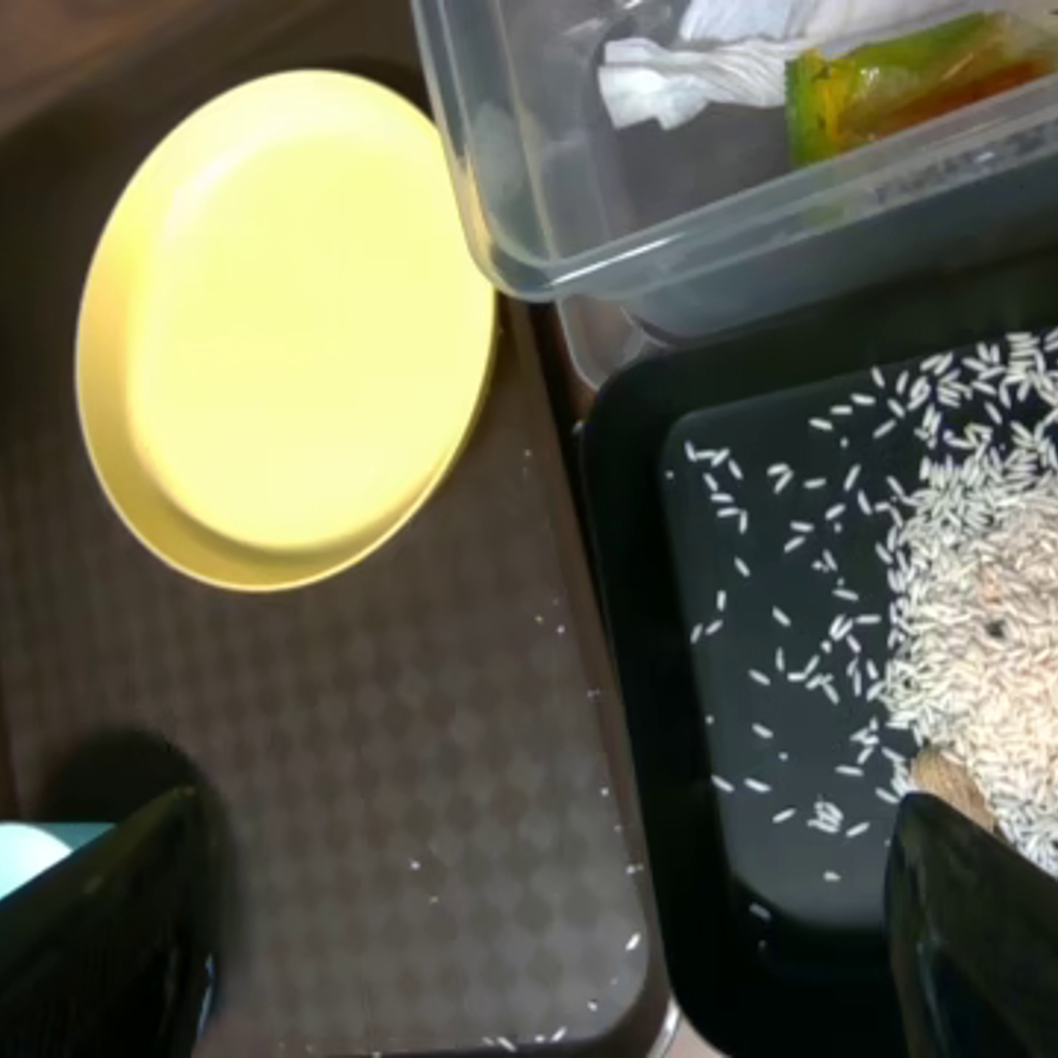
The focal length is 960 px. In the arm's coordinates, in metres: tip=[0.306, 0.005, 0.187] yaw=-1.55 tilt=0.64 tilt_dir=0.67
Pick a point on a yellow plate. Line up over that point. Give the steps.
Yellow plate: pixel (286, 310)
Where the gripper would land: (828, 691)
Gap right in the picture ≈ -0.193 m
Gap up in the picture ≈ 0.133 m
Picture right, in the arm's axes = (cos(yaw), sin(yaw)) = (cos(-1.55), sin(-1.55)) = (0.021, -1.000)
Picture up, in the arm's axes = (-sin(yaw), cos(yaw)) = (1.000, 0.021)
Move = gap right · picture right + gap up · picture up = -0.193 · (0.021, -1.000) + 0.133 · (1.000, 0.021) = (0.129, 0.196) m
New position = tip + move = (0.306, 0.005) + (0.129, 0.196) = (0.435, 0.201) m
Distance to move = √(0.129² + 0.196²) = 0.235 m
Lined up already (within 0.02 m)? 0.235 ≥ 0.02, so no
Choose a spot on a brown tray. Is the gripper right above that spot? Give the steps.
Brown tray: pixel (383, 703)
Where the gripper would land: (828, 691)
Gap right in the picture ≈ -0.150 m
Gap up in the picture ≈ -0.011 m
Picture right, in the arm's axes = (cos(yaw), sin(yaw)) = (cos(-1.55), sin(-1.55)) = (0.021, -1.000)
Picture up, in the arm's axes = (-sin(yaw), cos(yaw)) = (1.000, 0.021)
Move = gap right · picture right + gap up · picture up = -0.150 · (0.021, -1.000) + (-0.011) · (1.000, 0.021) = (-0.014, 0.150) m
New position = tip + move = (0.306, 0.005) + (-0.014, 0.150) = (0.292, 0.155) m
Distance to move = √((-0.014)² + 0.150²) = 0.151 m
Lined up (within 0.02 m)? 0.151 ≥ 0.02, so no
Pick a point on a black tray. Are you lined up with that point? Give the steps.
Black tray: pixel (780, 997)
Where the gripper would land: (828, 691)
Gap right in the picture ≈ -0.015 m
Gap up in the picture ≈ -0.088 m
Picture right, in the arm's axes = (cos(yaw), sin(yaw)) = (cos(-1.55), sin(-1.55)) = (0.021, -1.000)
Picture up, in the arm's axes = (-sin(yaw), cos(yaw)) = (1.000, 0.021)
Move = gap right · picture right + gap up · picture up = -0.015 · (0.021, -1.000) + (-0.088) · (1.000, 0.021) = (-0.088, 0.013) m
New position = tip + move = (0.306, 0.005) + (-0.088, 0.013) = (0.218, 0.018) m
Distance to move = √((-0.088)² + 0.013²) = 0.089 m
Lined up (within 0.02 m)? 0.089 ≥ 0.02, so no
